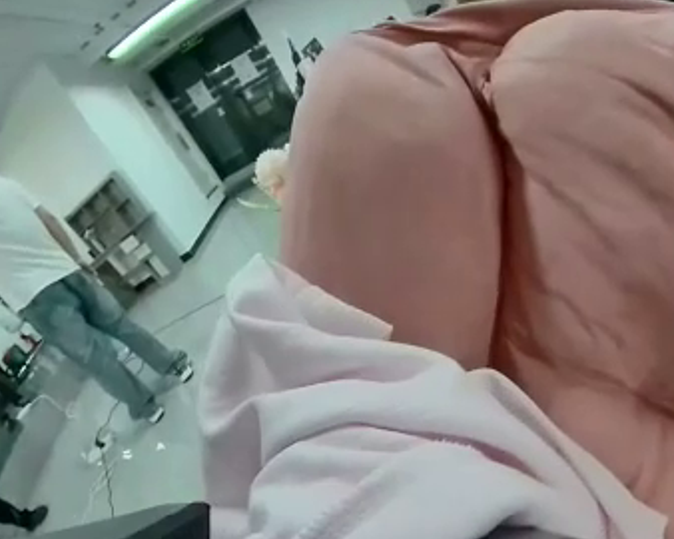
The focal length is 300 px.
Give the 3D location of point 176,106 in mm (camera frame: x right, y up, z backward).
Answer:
(-2951, 3331, -5440)

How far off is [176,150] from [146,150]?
1.068 m

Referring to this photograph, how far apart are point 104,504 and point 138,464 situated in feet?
1.132

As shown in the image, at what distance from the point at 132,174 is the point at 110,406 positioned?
283.3 cm

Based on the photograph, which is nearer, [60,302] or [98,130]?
[60,302]

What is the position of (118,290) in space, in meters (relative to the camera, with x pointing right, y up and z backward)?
(-2.891, -0.121, -3.484)

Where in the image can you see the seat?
[657,242]

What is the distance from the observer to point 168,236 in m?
3.620

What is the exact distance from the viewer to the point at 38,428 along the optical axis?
1.801 meters

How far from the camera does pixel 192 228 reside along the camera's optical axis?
4.261 m

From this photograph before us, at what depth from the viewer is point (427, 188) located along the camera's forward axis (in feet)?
0.629

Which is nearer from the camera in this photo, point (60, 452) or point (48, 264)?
point (48, 264)

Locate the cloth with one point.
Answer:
(337, 464)

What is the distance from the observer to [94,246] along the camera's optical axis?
3266 millimetres

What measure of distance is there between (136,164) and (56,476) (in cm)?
369.5

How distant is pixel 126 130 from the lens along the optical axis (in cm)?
366.9

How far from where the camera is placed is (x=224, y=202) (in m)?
5.993

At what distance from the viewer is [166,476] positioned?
42.63 inches
